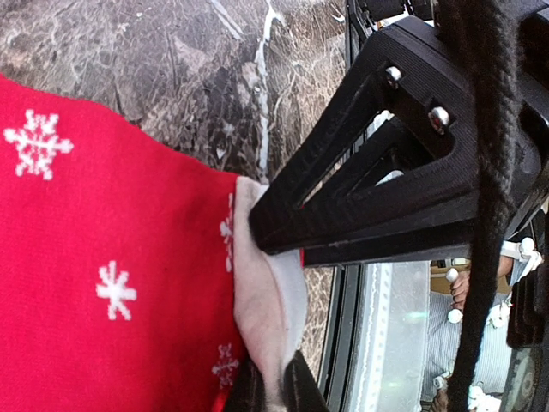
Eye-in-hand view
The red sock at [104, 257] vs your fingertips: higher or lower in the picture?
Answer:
higher
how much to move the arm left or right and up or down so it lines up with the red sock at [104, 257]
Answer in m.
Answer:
left: 0.036 / up: 0.052
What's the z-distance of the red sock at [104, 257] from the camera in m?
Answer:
0.054
